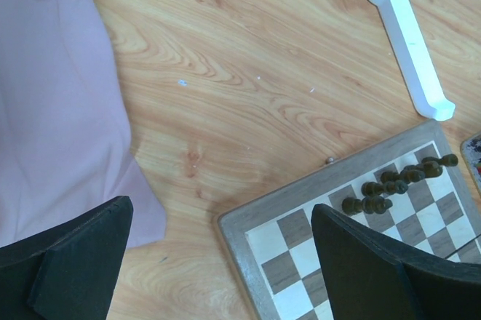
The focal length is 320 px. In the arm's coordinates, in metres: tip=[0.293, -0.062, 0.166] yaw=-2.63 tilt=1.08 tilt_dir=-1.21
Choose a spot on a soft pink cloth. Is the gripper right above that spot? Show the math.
Soft pink cloth: pixel (20, 158)
Spot straight below the gripper: (177, 216)
Error right in the picture ~ -0.115 m
Error up in the picture ~ 0.032 m
Picture right, in the arm's axes = (cos(yaw), sin(yaw)) = (cos(-2.63), sin(-2.63)) = (-0.872, -0.490)
Picture up, in the arm's axes = (-sin(yaw), cos(yaw)) = (0.490, -0.872)
Move = error right * picture right + error up * picture up = -0.115 * (-0.872, -0.490) + 0.032 * (0.490, -0.872) = (0.116, 0.028) m
New position = tip + move = (0.293, -0.062) + (0.116, 0.028) = (0.409, -0.034) m
Distance to move = sqrt(0.116**2 + 0.028**2) = 0.119 m
Lined up (within 0.02 m)? 0.119 >= 0.02, so no
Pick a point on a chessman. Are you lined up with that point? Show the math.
Chessman: pixel (394, 183)
Spot straight below the gripper: (177, 216)
Error right in the picture ~ 0.190 m
Error up in the picture ~ 0.034 m
Picture right, in the arm's axes = (cos(yaw), sin(yaw)) = (cos(-2.63), sin(-2.63)) = (-0.872, -0.490)
Picture up, in the arm's axes = (-sin(yaw), cos(yaw)) = (0.490, -0.872)
Move = error right * picture right + error up * picture up = 0.190 * (-0.872, -0.490) + 0.034 * (0.490, -0.872) = (-0.149, -0.123) m
New position = tip + move = (0.293, -0.062) + (-0.149, -0.123) = (0.144, -0.185) m
Distance to move = sqrt((-0.149)**2 + (-0.123)**2) = 0.193 m
Lined up (within 0.02 m)? 0.193 >= 0.02, so no
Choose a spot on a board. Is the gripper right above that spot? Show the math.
Board: pixel (431, 220)
Spot straight below the gripper: (177, 216)
Error right in the picture ~ 0.274 m
Error up in the picture ~ 0.004 m
Picture right, in the arm's axes = (cos(yaw), sin(yaw)) = (cos(-2.63), sin(-2.63)) = (-0.872, -0.490)
Picture up, in the arm's axes = (-sin(yaw), cos(yaw)) = (0.490, -0.872)
Move = error right * picture right + error up * picture up = 0.274 * (-0.872, -0.490) + 0.004 * (0.490, -0.872) = (-0.237, -0.138) m
New position = tip + move = (0.293, -0.062) + (-0.237, -0.138) = (0.056, -0.200) m
Distance to move = sqrt((-0.237)**2 + (-0.138)**2) = 0.274 m
Lined up (within 0.02 m)? 0.274 >= 0.02, so no
